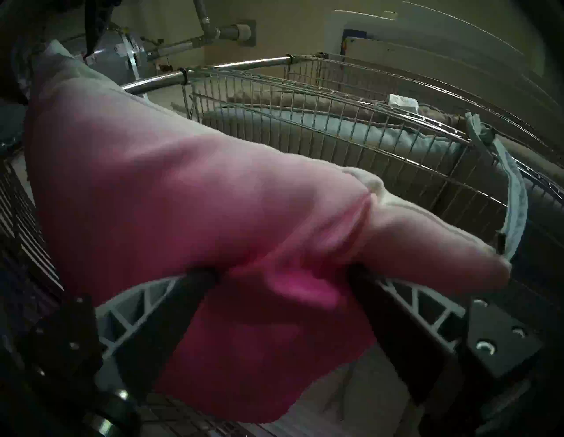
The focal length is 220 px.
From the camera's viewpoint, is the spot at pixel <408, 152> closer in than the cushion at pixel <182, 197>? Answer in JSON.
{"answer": false}
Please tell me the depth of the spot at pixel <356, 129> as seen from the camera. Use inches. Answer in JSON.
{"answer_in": 11.9}
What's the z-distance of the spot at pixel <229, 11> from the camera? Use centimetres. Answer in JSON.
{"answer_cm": 200.5}
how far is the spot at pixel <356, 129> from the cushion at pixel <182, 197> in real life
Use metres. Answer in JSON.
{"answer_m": 0.279}
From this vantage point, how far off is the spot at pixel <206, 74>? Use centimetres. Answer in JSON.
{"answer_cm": 38.2}
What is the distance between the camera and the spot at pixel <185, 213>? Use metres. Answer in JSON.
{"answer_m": 0.104}
